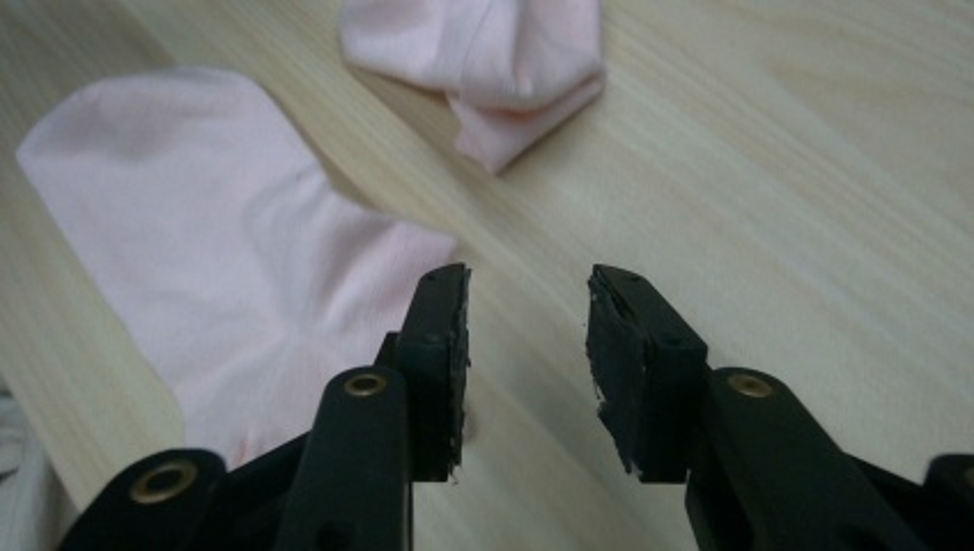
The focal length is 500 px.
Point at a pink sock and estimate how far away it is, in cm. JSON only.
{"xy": [256, 276], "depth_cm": 14.8}
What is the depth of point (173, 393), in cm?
14.8
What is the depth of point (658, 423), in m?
0.071
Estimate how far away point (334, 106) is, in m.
0.172
